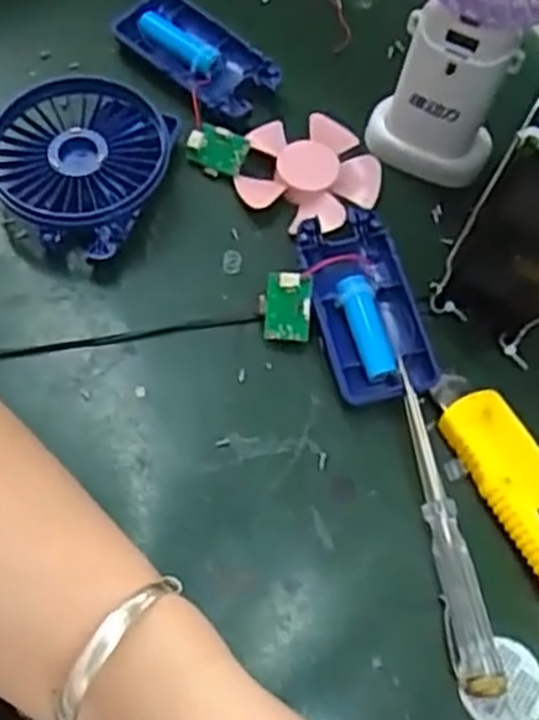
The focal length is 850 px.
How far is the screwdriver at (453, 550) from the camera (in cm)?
35.0
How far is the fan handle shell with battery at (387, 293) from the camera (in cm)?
39.1
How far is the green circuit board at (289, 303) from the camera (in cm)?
38.9
